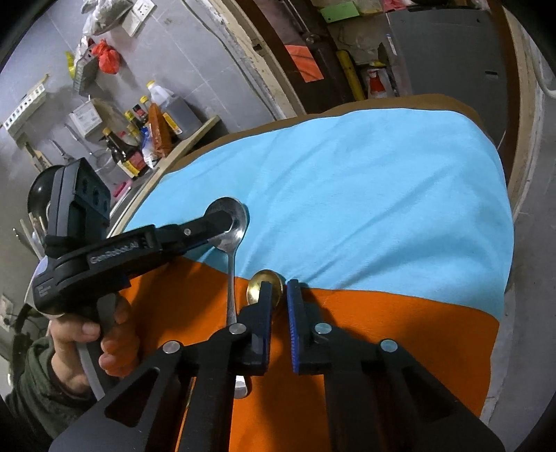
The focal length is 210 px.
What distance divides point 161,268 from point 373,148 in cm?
22.9

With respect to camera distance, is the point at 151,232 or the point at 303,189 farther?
the point at 303,189

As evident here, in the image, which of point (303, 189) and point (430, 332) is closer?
point (430, 332)

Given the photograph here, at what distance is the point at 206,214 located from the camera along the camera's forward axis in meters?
0.184

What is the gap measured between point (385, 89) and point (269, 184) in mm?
1413

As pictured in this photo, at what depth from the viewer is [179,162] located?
381mm

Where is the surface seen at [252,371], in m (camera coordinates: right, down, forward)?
(-0.008, 0.048, 0.063)

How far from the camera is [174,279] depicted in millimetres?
185

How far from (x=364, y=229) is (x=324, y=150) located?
0.078m

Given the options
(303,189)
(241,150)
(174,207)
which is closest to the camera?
(303,189)

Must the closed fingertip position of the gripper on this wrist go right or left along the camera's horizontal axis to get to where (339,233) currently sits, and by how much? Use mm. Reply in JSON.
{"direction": "right", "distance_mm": 35}

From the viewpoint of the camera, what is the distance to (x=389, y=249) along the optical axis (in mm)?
97

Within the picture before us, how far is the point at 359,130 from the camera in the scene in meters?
0.144

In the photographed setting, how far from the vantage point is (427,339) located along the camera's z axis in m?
0.070

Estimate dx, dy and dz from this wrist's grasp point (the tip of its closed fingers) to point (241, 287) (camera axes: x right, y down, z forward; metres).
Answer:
(-0.025, 0.001, 0.012)

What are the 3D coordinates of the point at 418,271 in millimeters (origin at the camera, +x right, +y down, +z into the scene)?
(69, 19, 86)

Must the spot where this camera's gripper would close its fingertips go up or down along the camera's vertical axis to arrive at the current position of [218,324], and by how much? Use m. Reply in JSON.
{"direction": "down", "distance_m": 0.026}

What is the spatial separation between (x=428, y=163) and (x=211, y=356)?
146 millimetres

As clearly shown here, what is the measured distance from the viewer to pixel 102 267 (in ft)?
0.309

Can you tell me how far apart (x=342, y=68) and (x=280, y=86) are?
2.969 feet

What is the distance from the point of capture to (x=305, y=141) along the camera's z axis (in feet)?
0.556

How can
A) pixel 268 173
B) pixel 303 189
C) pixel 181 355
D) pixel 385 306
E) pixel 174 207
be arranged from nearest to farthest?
pixel 181 355
pixel 385 306
pixel 303 189
pixel 268 173
pixel 174 207

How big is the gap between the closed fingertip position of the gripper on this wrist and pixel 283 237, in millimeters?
35

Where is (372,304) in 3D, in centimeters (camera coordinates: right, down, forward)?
(4.7, 3.5, 9.2)

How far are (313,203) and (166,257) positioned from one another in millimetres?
118

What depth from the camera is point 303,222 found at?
0.447 ft

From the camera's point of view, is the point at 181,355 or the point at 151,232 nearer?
the point at 181,355
